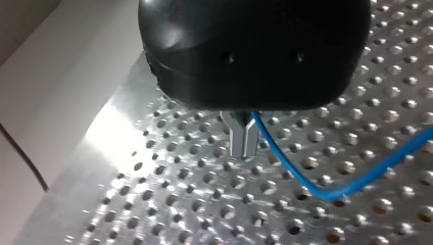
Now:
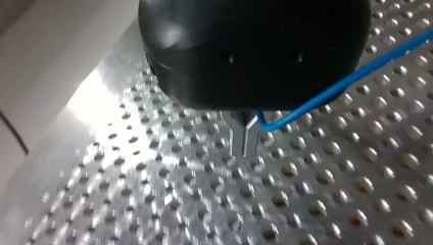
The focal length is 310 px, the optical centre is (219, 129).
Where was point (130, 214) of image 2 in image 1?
out of view
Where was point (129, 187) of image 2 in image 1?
[160, 222]
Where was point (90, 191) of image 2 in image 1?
[118, 228]
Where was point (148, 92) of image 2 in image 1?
[171, 116]
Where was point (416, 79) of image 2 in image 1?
out of view
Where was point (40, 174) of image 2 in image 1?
[62, 211]
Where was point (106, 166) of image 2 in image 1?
[134, 200]
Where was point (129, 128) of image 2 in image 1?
[154, 156]
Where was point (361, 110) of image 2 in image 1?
[411, 126]
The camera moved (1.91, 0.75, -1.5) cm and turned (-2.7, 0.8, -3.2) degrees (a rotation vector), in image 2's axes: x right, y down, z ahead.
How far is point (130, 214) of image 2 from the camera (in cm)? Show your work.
In image 1: out of view, so can't triangulate
Estimated depth ≈ 19.9 cm
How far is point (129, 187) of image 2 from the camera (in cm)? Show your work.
In image 1: (160, 222)
Lens distortion: small
Corrected for the turn = (160, 222) rotated by (2.7, -0.8, 3.2) degrees = (152, 203)
Parallax in x = 152 - 129 = 23 px
Pixels from centre = 152 - 219 = -67 px
Depth = (focal length · move right - pixels from centre · move ahead) / parallax = (310 · 1.91 - (-67) · (-1.5)) / 23 = (592.1 - 100.5) / 23 = 491.6 / 23 = 21.4 cm
